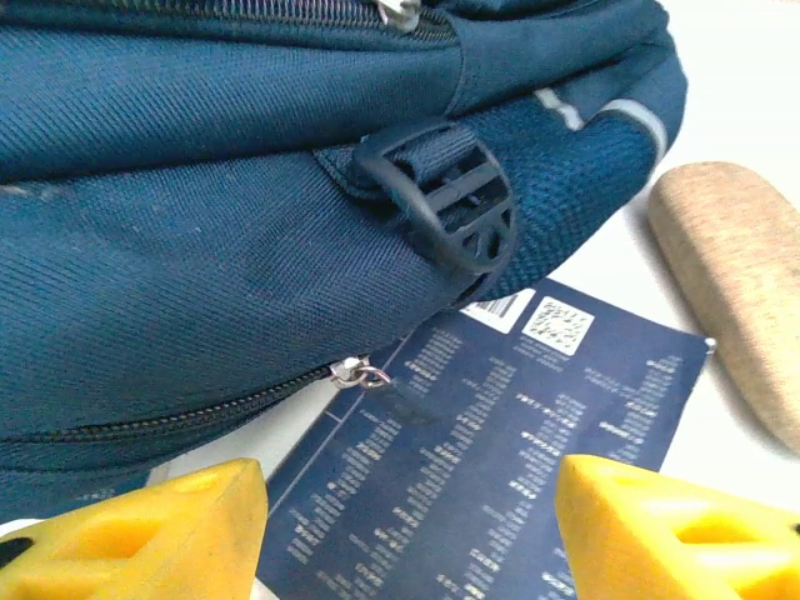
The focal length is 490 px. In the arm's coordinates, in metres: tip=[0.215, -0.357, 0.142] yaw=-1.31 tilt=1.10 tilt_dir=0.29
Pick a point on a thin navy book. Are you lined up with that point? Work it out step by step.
Thin navy book: pixel (500, 438)
Spot straight below the gripper: (429, 563)
Gap right in the picture ≈ 0.031 m
Gap up in the picture ≈ 0.047 m
Picture right, in the arm's axes = (cos(yaw), sin(yaw)) = (cos(-1.31), sin(-1.31)) = (0.258, -0.966)
Picture up, in the arm's axes = (-sin(yaw), cos(yaw)) = (0.966, 0.258)
Move = gap right × picture right + gap up × picture up = 0.031 × (0.258, -0.966) + 0.047 × (0.966, 0.258) = (0.053, -0.018) m
Target = tip + move = (0.215, -0.357) + (0.053, -0.018) = (0.268, -0.375) m
Length of the move = √(0.053² + (-0.018)²) = 0.056 m
Lined up (within 0.02 m)? 0.056 ≥ 0.02, so no
